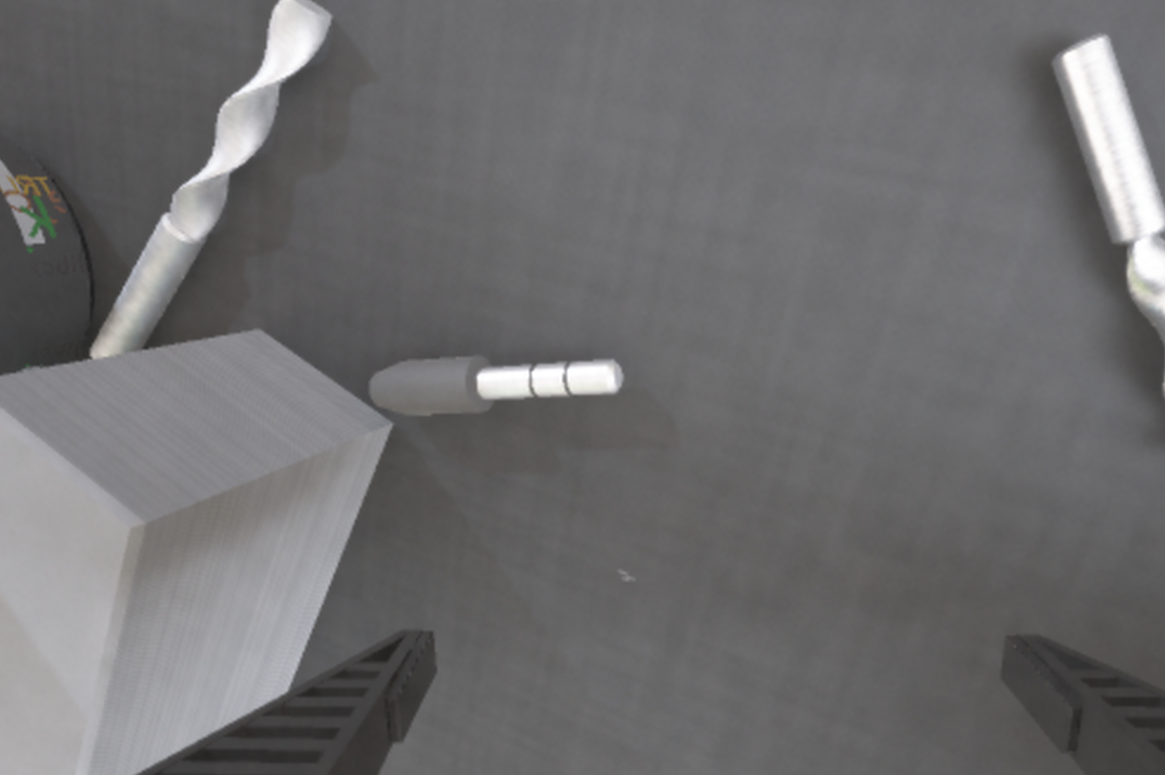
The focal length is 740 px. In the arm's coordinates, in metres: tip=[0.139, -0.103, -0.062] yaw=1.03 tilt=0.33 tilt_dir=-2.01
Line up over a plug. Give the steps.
Plug: pixel (483, 383)
Going straight down, the gripper lands at: (754, 562)
Gap right in the picture: about -0.053 m
Gap up in the picture: about 0.034 m
Picture right, in the arm's axes = (cos(yaw), sin(yaw)) = (cos(1.03), sin(1.03)) = (0.515, 0.857)
Picture up, in the arm's axes = (-sin(yaw), cos(yaw)) = (-0.857, 0.515)
Move = gap right * picture right + gap up * picture up = -0.053 * (0.515, 0.857) + 0.034 * (-0.857, 0.515) = (-0.056, -0.028) m
Goal = tip + move = (0.139, -0.103) + (-0.056, -0.028) = (0.083, -0.131) m
Length of the move = sqrt((-0.056)^2 + (-0.028)^2) = 0.063 m
Already lined up (within 0.02 m)? 0.063 >= 0.02, so no
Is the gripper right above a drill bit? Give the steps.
Drill bit: pixel (1137, 230)
Going straight down, the gripper lands at: (754, 562)
Gap right in the picture: about 0.052 m
Gap up in the picture: about 0.063 m
Picture right, in the arm's axes = (cos(yaw), sin(yaw)) = (cos(1.03), sin(1.03)) = (0.515, 0.857)
Picture up, in the arm's axes = (-sin(yaw), cos(yaw)) = (-0.857, 0.515)
Move = gap right * picture right + gap up * picture up = 0.052 * (0.515, 0.857) + 0.063 * (-0.857, 0.515) = (-0.027, 0.077) m
Goal = tip + move = (0.139, -0.103) + (-0.027, 0.077) = (0.112, -0.026) m
Length of the move = sqrt((-0.027)^2 + 0.077^2) = 0.082 m
Lined up (within 0.02 m)? 0.082 >= 0.02, so no
